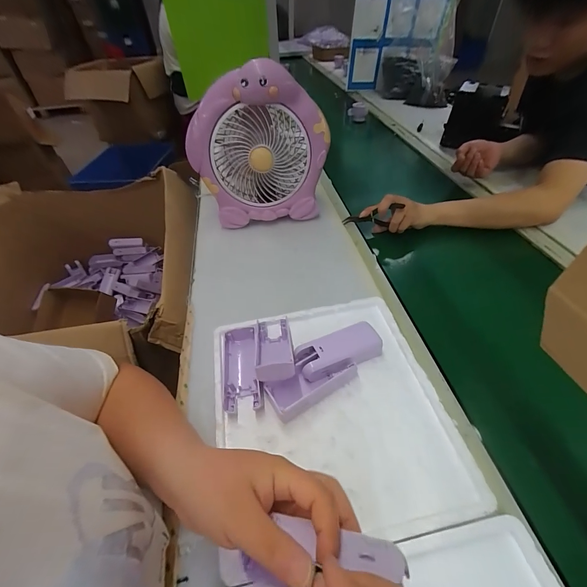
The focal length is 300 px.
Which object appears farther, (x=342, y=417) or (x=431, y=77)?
(x=431, y=77)

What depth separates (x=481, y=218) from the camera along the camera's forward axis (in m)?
0.57

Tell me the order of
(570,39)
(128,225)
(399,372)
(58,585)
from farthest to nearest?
(128,225) → (570,39) → (399,372) → (58,585)

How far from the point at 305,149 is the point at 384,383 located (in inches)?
17.78

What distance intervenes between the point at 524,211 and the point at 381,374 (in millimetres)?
428

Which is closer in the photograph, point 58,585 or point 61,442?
point 58,585

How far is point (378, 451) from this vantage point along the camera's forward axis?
31.2cm

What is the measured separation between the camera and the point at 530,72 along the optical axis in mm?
634

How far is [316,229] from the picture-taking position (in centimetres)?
64.6

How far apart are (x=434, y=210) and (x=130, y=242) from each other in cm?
96.9

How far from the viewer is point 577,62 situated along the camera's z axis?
60.7 centimetres

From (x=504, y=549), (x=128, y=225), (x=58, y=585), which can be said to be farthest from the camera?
(x=128, y=225)

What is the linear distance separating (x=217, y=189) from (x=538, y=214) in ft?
1.99

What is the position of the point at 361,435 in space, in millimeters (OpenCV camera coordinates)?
(73, 153, 324)

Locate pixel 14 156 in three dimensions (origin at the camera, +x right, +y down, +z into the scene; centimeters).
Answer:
(-165.0, -81.0, 178.1)

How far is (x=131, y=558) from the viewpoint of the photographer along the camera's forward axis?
20.5cm

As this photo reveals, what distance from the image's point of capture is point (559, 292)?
189 mm

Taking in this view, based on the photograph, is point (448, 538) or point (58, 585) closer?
point (58, 585)

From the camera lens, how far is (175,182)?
89.8 cm

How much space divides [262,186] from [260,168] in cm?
3.9

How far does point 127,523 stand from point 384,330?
34.1 cm

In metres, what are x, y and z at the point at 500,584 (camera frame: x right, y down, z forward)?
(0.165, 0.232, 0.240)

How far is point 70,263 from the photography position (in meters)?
1.07
